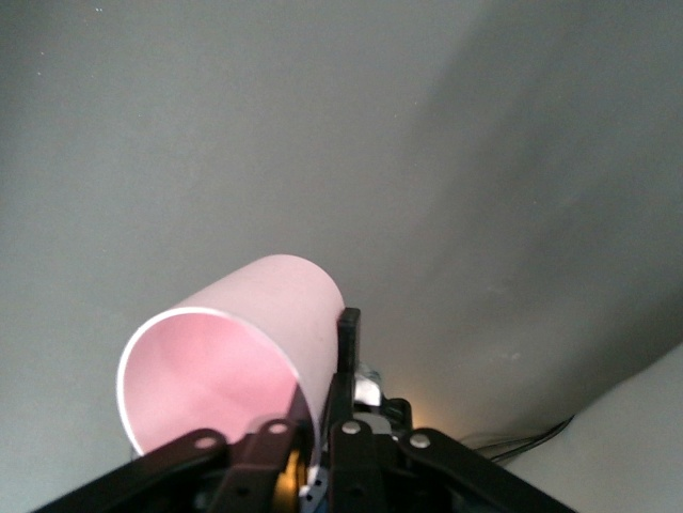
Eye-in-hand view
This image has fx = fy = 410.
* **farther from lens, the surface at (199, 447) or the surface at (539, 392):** surface at (539, 392)
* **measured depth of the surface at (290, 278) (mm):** 160
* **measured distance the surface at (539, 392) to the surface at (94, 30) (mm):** 830
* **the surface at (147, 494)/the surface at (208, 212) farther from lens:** surface at (208, 212)
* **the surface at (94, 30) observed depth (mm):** 433
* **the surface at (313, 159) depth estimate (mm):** 510
